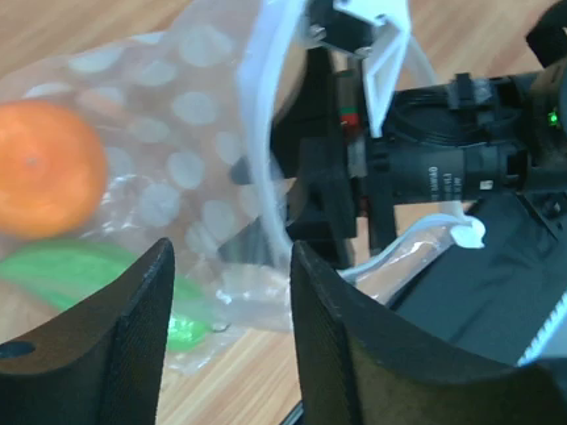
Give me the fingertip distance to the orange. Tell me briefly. Distance is 17.0 cm.
